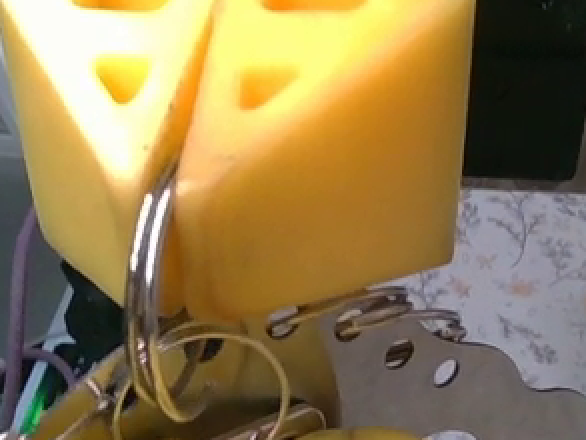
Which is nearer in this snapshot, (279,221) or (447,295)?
(279,221)

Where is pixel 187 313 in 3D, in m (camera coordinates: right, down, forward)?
(-0.009, 0.008, 0.071)

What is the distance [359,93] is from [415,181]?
0.014 meters

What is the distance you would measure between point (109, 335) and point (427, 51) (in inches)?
13.85

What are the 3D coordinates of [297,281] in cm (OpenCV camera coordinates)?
(0.0, 0.6, 7.2)

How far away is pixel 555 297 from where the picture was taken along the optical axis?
580 mm

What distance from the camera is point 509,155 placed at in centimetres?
13.7

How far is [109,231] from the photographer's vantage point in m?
0.068

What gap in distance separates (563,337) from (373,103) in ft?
1.711

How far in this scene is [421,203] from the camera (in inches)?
3.13

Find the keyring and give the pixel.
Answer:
[151,271]

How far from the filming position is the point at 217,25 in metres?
0.073

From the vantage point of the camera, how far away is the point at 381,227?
77mm

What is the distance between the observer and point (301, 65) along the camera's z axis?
6.8 cm

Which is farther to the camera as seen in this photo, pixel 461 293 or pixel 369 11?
pixel 461 293

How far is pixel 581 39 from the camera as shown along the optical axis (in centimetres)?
12.8

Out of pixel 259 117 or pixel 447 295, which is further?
pixel 447 295
